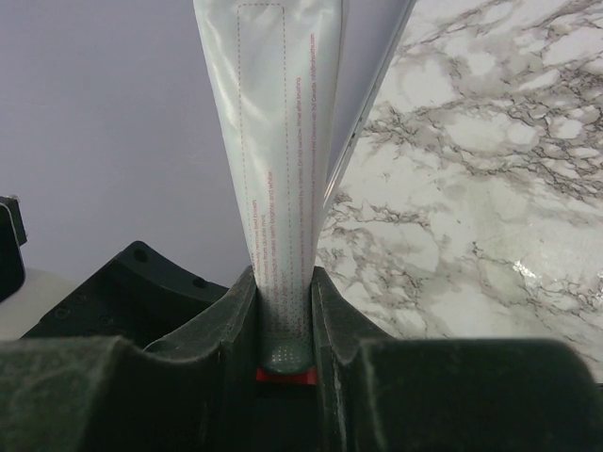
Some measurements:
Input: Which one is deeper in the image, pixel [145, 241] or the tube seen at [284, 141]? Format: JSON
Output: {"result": "pixel [145, 241]"}
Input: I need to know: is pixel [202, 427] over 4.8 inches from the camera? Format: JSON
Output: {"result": false}
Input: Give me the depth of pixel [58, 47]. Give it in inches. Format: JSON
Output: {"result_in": 16.0}
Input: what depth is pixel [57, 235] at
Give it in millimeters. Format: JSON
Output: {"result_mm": 452}
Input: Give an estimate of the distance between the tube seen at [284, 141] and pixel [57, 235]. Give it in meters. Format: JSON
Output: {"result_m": 0.466}
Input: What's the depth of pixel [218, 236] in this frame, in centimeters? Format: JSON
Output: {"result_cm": 57.7}
